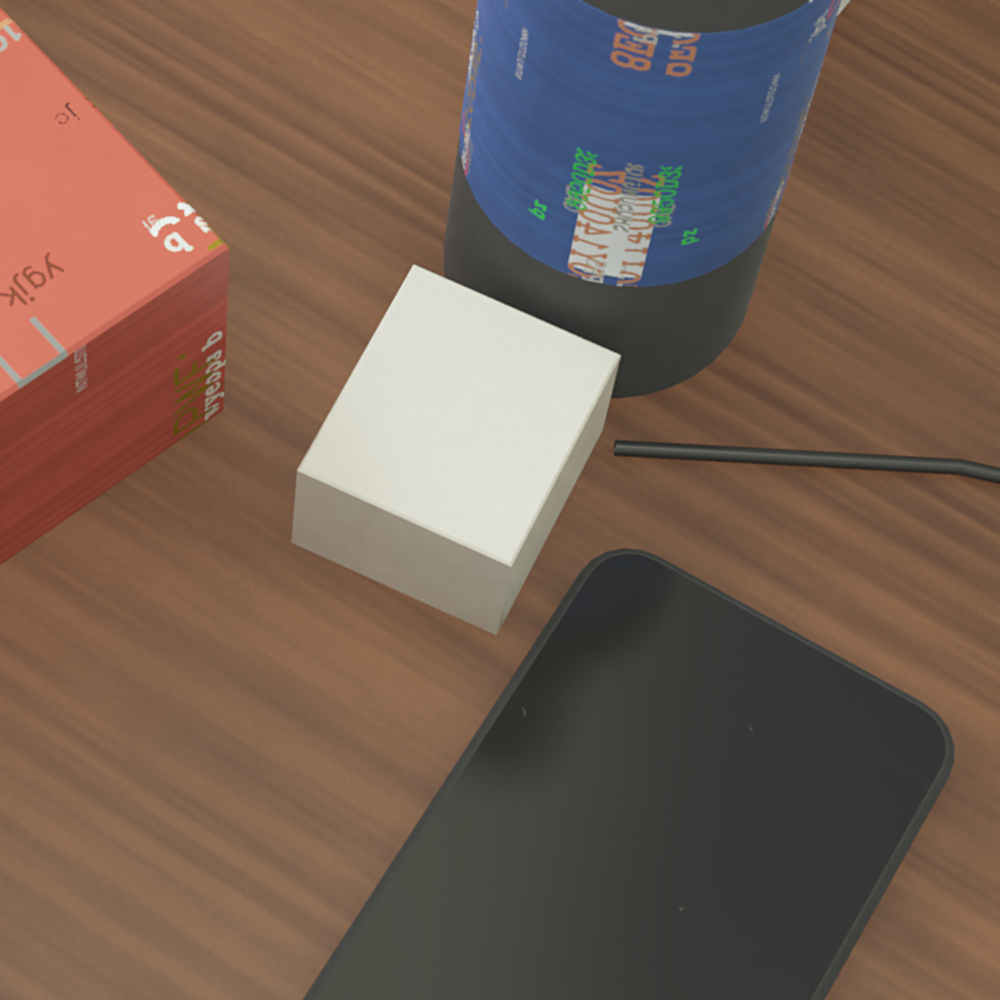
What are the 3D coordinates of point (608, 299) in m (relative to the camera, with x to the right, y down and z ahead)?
(0.019, -0.036, 0.587)

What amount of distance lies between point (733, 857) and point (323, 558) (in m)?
0.09

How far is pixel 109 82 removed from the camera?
0.64m

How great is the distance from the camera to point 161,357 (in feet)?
1.88

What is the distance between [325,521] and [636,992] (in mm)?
101

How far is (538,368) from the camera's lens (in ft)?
1.92

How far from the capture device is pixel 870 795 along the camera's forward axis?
57.5 centimetres

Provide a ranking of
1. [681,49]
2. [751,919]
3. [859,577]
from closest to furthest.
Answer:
[681,49], [751,919], [859,577]

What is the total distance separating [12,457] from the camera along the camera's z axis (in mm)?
560

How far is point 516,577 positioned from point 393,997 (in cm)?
8.0

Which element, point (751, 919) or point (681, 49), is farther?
point (751, 919)

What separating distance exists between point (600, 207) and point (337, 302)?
0.256 feet

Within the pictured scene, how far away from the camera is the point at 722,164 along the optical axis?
55.3 cm

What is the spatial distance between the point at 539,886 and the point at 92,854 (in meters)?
0.08

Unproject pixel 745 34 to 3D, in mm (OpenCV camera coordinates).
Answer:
(39, -74, 519)

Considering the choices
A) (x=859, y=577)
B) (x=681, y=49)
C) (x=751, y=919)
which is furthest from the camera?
(x=859, y=577)

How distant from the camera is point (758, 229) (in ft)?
1.93

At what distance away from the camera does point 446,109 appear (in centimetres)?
64.6

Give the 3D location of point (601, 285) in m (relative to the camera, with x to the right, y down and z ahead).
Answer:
(0.018, -0.038, 0.583)

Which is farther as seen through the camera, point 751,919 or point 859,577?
point 859,577

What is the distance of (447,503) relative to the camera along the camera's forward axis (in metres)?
0.57

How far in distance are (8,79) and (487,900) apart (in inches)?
6.46

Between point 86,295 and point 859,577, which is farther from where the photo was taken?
point 859,577
